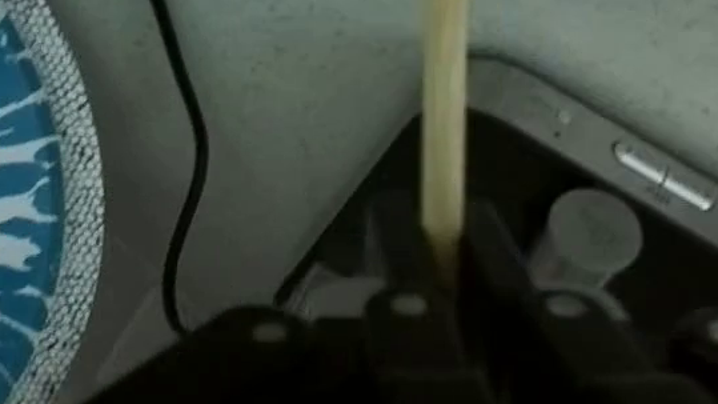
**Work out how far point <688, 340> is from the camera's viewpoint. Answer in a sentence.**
Point <688, 340> is at a depth of 0.13 m.

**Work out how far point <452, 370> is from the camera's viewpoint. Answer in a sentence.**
Point <452, 370> is at a depth of 0.12 m.

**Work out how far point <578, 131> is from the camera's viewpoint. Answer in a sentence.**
Point <578, 131> is at a depth of 0.37 m.

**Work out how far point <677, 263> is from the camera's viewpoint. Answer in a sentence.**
Point <677, 263> is at a depth of 0.37 m.

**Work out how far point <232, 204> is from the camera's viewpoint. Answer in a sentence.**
Point <232, 204> is at a depth of 0.57 m.

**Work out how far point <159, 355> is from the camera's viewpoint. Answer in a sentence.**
Point <159, 355> is at a depth of 0.12 m.

